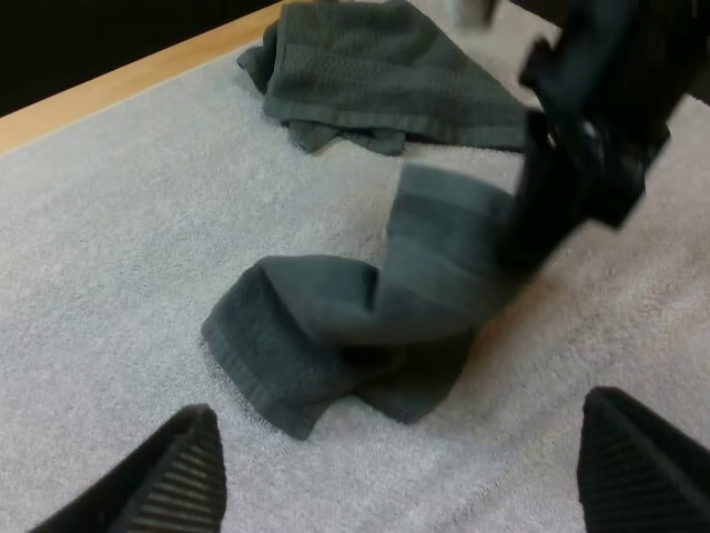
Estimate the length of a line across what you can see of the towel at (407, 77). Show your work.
Real size ≈ 23.6 cm
Edge pixels: (252, 79), (491, 76)
Size in pixels = √((491 - 252)² + (79 - 76)²) = 239 px
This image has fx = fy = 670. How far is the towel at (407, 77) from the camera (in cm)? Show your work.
Distance = focal length × real size / size in pixels = 670 × 23.6 / 239 = 66.2 cm
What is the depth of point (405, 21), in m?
0.652
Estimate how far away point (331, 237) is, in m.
0.558
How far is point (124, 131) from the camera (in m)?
0.632
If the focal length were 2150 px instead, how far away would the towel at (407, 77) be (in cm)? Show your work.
Distance = focal length × real size / size in pixels = 2150 × 23.6 / 239 = 212.3 cm
